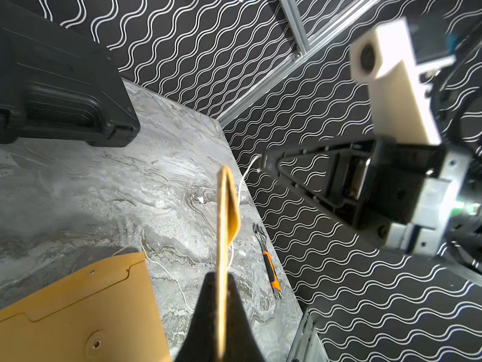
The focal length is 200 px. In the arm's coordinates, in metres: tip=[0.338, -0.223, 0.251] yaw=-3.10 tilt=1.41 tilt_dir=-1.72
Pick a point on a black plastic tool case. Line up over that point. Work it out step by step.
Black plastic tool case: at (28, 79)
Where the gripper would land: (40, 355)
Error right in the image ≈ -0.165 m
Error up in the image ≈ 0.207 m
Image right, in the arm's axes = (cos(yaw), sin(yaw)) = (cos(-3.10), sin(-3.10)) = (-0.999, -0.042)
Image up, in the arm's axes = (-sin(yaw), cos(yaw)) = (0.042, -0.999)
Move = error right * image right + error up * image up = -0.165 * (-0.999, -0.042) + 0.207 * (0.042, -0.999) = (0.174, -0.200) m
New position = tip + move = (0.338, -0.223) + (0.174, -0.200) = (0.512, -0.423) m
Length of the move = sqrt(0.174^2 + (-0.200)^2) = 0.265 m
Lined up to begin with (within 0.02 m)? 0.265 >= 0.02, so no
